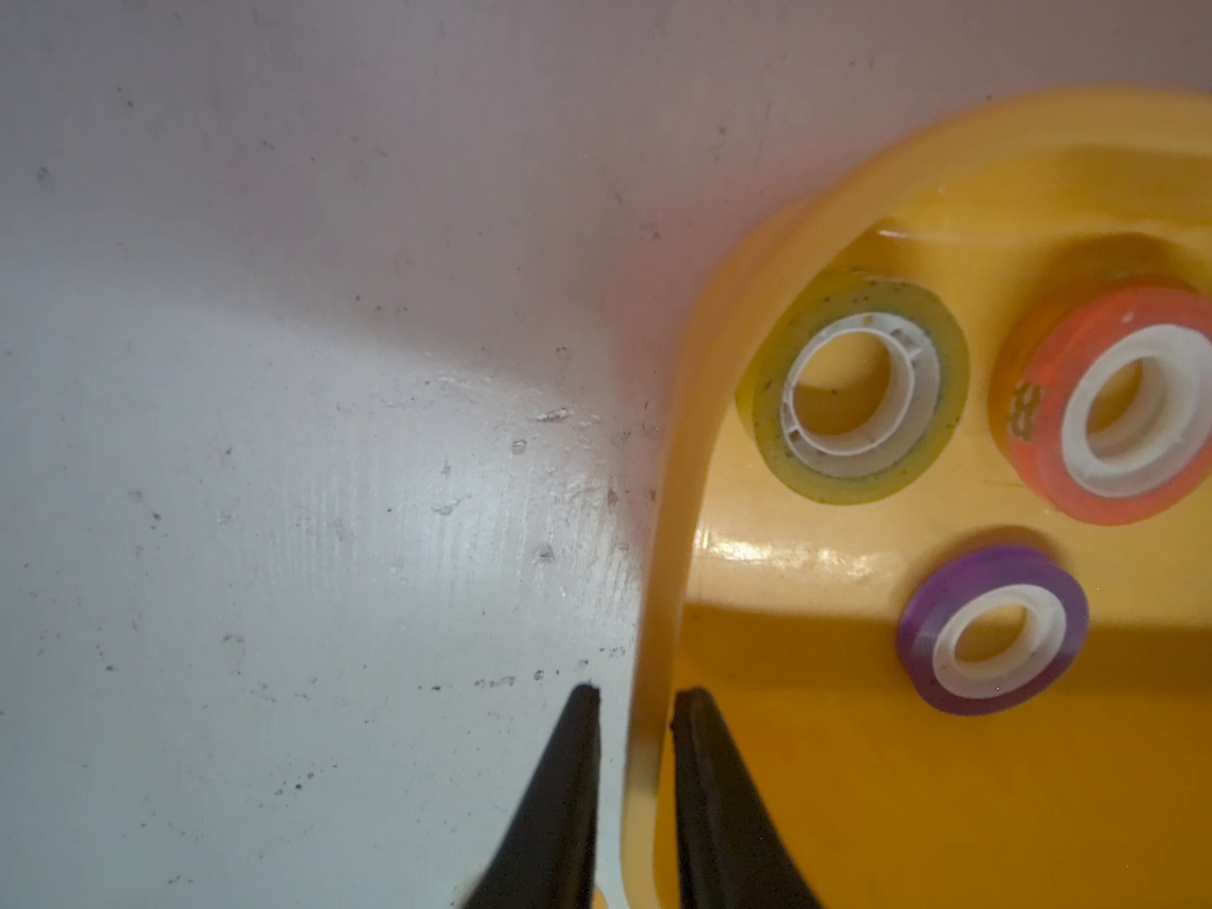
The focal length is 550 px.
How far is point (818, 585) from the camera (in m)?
0.160
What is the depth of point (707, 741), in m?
0.079
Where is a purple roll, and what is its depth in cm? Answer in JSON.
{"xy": [922, 631], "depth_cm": 16.1}
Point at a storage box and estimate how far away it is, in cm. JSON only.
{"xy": [646, 775], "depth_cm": 8.4}
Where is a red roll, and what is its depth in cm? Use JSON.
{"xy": [1041, 433], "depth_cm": 13.2}
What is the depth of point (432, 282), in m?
0.127
